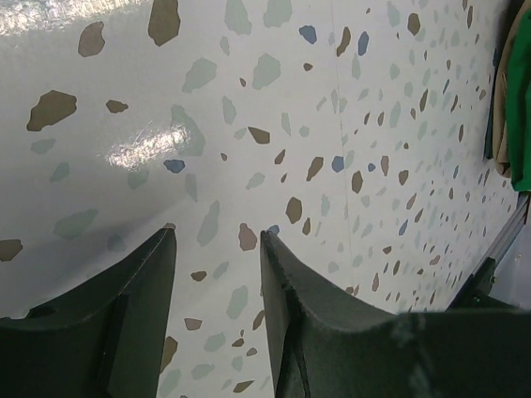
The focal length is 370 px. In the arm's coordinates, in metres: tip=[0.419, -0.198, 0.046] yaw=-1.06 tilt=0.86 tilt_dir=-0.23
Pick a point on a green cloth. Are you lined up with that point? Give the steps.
Green cloth: pixel (517, 87)
Spot straight below the gripper: (175, 213)
Gap right in the picture: about 0.420 m
Gap up in the picture: about 0.062 m
Picture right, in the arm's axes = (cos(yaw), sin(yaw)) = (cos(-1.06), sin(-1.06)) = (0.489, -0.872)
Picture up, in the arm's axes = (-sin(yaw), cos(yaw)) = (0.872, 0.489)
Move = gap right * picture right + gap up * picture up = 0.420 * (0.489, -0.872) + 0.062 * (0.872, 0.489) = (0.259, -0.336) m
Goal = tip + move = (0.419, -0.198) + (0.259, -0.336) = (0.678, -0.534) m
Length of the move = sqrt(0.259^2 + (-0.336)^2) = 0.424 m
Lined up (within 0.02 m)? 0.424 >= 0.02, so no
